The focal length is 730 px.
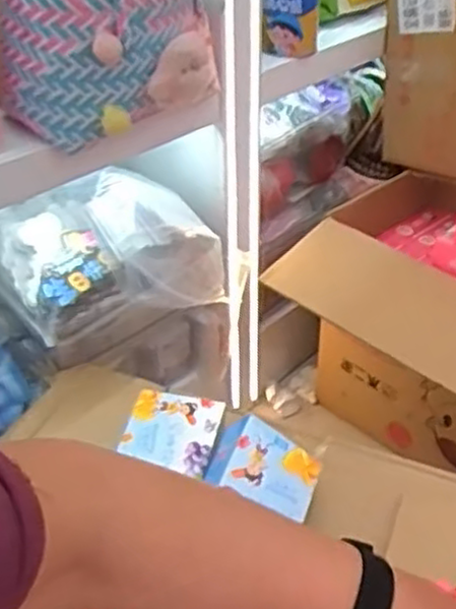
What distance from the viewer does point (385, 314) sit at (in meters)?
0.94

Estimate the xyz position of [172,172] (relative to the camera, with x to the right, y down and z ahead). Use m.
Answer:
(-0.067, -0.168, 0.925)

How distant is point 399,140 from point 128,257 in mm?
531

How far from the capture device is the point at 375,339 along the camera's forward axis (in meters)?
0.93

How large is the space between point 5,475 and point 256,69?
722mm

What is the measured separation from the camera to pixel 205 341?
111.0 centimetres

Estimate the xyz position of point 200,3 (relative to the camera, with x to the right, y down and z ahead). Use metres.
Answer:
(-0.027, -0.319, 0.766)

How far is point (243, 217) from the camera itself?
1.03 meters

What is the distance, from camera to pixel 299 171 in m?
1.14

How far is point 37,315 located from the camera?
33.49 inches

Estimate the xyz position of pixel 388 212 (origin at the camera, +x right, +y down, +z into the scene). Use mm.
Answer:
(270, -154, 1184)

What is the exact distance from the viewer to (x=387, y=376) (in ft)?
3.64

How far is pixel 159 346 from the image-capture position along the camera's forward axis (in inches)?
41.55

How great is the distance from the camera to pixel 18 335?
1.01 meters
